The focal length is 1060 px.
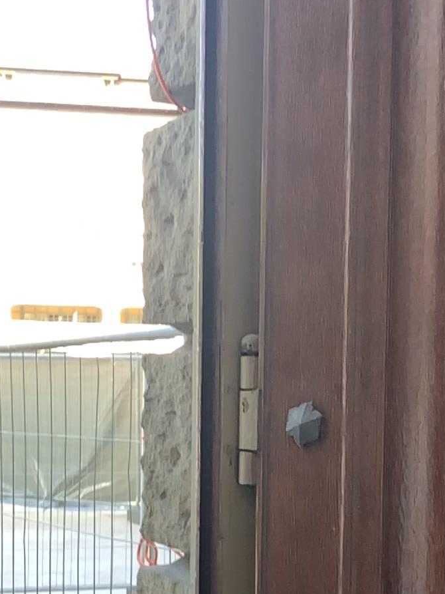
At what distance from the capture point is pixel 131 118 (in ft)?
8.36

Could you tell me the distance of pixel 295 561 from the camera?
5.01ft

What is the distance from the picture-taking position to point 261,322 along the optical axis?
1600mm

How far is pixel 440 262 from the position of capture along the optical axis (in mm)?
1432

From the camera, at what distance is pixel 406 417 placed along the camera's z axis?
1446 mm

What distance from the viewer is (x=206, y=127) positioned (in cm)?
172

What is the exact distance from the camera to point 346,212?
5.00ft

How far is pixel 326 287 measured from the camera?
1534 millimetres

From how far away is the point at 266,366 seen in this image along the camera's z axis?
159 cm

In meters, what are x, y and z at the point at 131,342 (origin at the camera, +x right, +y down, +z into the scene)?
(-0.21, 0.11, 2.52)
